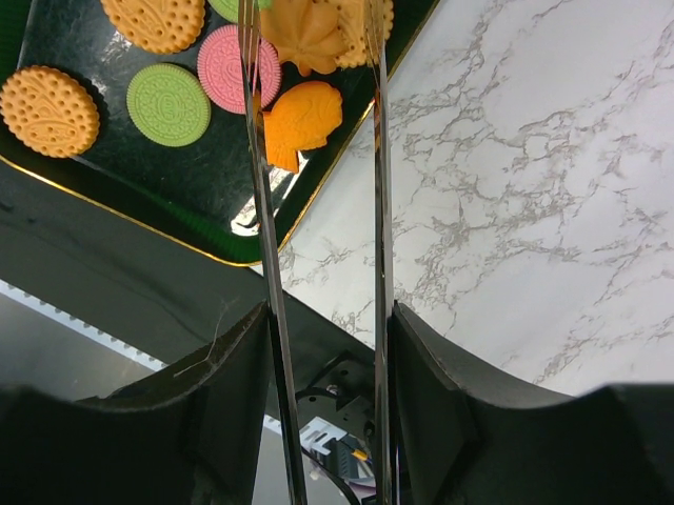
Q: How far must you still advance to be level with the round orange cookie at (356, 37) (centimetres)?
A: 13.8cm
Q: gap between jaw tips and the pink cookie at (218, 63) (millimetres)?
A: 151mm
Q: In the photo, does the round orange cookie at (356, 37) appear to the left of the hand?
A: no
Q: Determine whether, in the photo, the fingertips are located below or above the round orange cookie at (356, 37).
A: below
